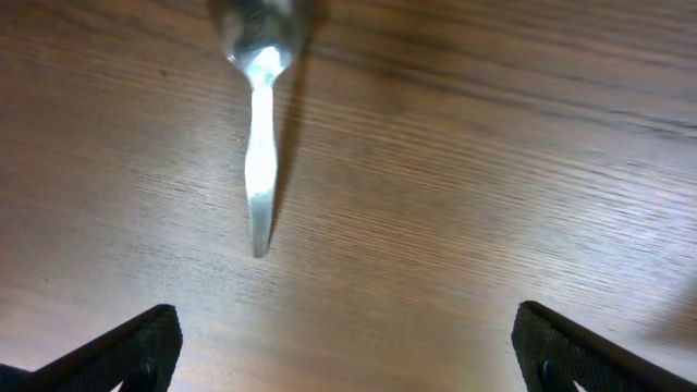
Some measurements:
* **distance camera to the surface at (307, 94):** 12 cm.
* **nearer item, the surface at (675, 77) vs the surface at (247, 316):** The surface at (675, 77).
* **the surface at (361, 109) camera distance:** 12 cm.
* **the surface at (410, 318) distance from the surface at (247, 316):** 10 cm.
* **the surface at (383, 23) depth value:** 10 cm.
